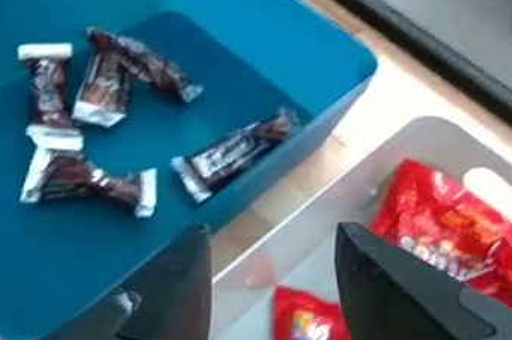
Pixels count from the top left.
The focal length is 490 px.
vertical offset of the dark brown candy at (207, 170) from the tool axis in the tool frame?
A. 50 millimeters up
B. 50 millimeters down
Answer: B
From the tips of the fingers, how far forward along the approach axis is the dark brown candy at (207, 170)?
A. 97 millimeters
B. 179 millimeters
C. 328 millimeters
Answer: B
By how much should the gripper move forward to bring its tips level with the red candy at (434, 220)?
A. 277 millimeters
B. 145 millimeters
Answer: B
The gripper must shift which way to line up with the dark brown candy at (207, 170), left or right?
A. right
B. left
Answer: B
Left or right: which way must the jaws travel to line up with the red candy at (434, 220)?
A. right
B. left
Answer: A
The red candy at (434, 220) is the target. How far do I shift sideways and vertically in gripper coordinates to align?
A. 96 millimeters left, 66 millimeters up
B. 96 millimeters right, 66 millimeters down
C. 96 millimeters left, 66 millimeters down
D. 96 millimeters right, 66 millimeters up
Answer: B
